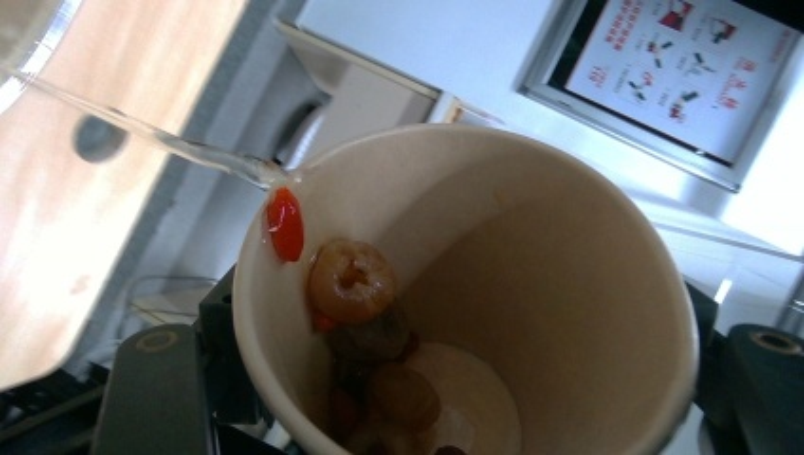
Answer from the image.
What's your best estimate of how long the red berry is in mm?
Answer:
~14 mm
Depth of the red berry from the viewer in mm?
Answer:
~81 mm
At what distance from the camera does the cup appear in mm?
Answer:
~95 mm
